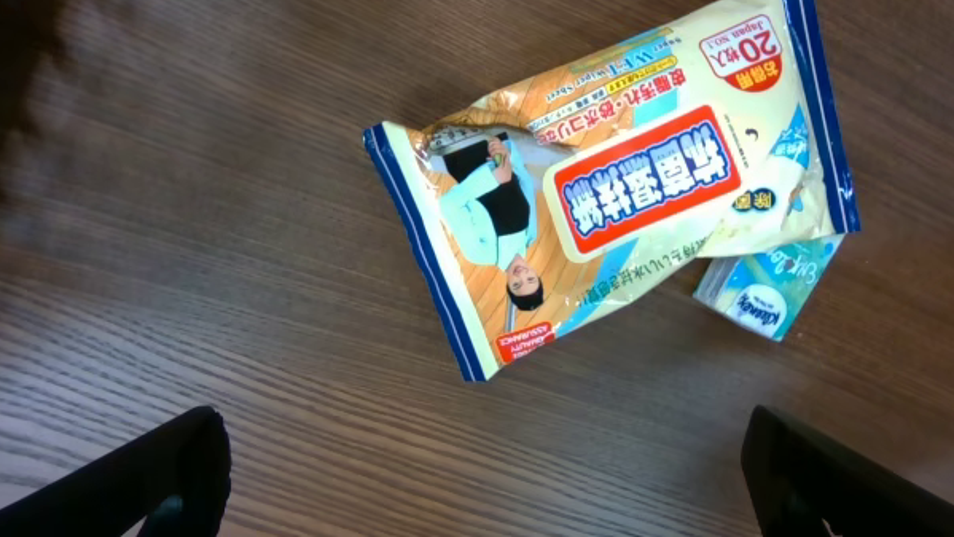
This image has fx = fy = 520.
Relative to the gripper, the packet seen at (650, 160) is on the right.
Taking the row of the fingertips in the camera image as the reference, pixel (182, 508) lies below it.
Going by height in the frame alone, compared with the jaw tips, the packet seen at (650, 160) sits higher.
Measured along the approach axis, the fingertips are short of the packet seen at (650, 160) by 17 centimetres.
